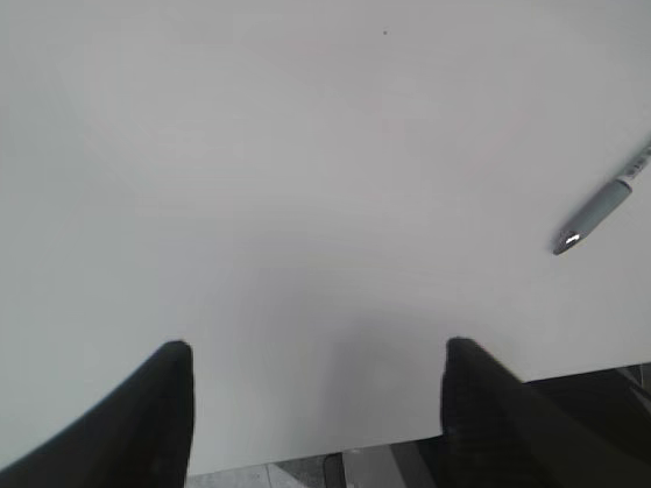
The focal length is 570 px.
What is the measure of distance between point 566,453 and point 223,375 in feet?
0.932

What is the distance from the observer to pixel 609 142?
0.344 m

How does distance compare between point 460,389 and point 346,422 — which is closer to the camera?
point 460,389

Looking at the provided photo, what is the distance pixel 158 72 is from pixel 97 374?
18.1 cm

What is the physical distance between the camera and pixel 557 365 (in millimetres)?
353

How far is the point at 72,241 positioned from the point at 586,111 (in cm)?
31.0

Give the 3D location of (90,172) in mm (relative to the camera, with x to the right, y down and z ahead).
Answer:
(-137, -41, 330)

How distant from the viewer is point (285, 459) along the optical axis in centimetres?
34.9

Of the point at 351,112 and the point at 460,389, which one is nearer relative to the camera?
the point at 460,389

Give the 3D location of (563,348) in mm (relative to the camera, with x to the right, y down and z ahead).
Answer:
(142, 63, 352)

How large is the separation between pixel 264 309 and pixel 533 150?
18.4cm

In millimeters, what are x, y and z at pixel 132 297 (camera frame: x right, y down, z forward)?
(-114, 32, 336)

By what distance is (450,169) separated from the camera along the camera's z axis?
34.0 centimetres

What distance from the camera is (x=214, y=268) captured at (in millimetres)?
337

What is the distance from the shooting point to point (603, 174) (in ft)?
1.132

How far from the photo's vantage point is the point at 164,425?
0.323 ft

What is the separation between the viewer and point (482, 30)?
1.100 feet

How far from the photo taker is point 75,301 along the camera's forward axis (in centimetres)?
33.5

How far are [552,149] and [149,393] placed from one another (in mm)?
307

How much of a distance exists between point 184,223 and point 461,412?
255 mm
